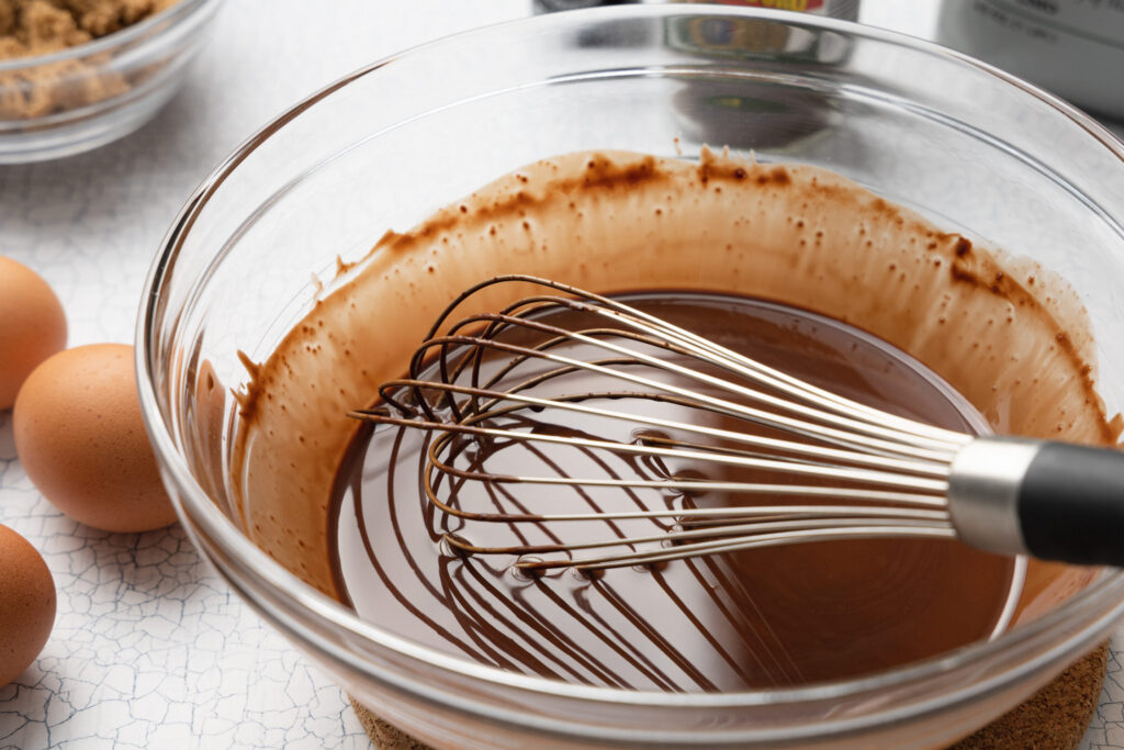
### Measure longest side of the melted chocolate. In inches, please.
5.9 inches.

